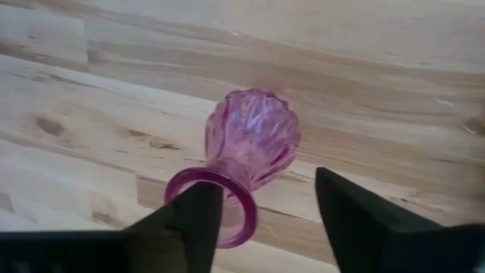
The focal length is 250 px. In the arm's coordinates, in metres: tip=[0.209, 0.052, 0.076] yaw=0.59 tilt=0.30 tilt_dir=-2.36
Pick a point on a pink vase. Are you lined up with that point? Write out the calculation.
Pink vase: pixel (251, 125)
Where the gripper would land: (279, 158)
Error right in the image ≈ -0.015 m
Error up in the image ≈ 0.015 m
Image right, in the arm's axes = (cos(yaw), sin(yaw)) = (cos(0.59), sin(0.59)) = (0.831, 0.556)
Image up, in the arm's axes = (-sin(yaw), cos(yaw)) = (-0.556, 0.831)
Move = error right · image right + error up · image up = -0.015 · (0.831, 0.556) + 0.015 · (-0.556, 0.831) = (-0.021, 0.004) m
New position = tip + move = (0.209, 0.052) + (-0.021, 0.004) = (0.188, 0.056) m
Distance to move = √((-0.021)² + 0.004²) = 0.021 m
Lined up (within 0.02 m)? 0.021 ≥ 0.02, so no
